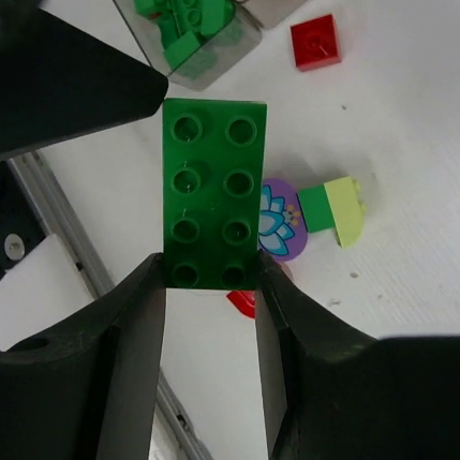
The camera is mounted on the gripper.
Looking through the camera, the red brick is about 308 millimetres away.
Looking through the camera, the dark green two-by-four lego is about 133 millimetres away.
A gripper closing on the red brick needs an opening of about 32 millimetres.
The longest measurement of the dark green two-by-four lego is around 61 millimetres.
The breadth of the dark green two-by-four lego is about 30 millimetres.
